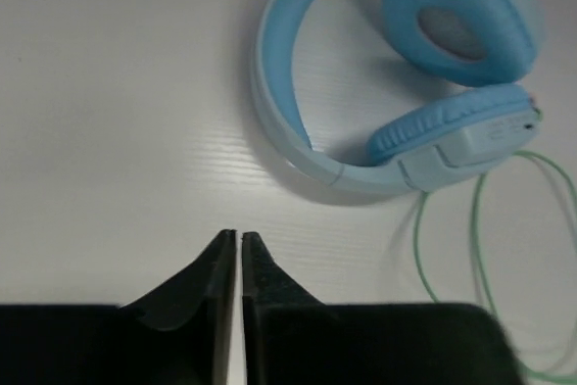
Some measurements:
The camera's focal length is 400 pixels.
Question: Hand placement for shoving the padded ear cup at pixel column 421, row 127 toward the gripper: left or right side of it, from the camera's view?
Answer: right

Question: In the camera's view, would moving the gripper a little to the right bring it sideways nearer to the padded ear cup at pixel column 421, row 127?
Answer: yes

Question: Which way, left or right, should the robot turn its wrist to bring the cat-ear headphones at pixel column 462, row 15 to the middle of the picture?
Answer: right

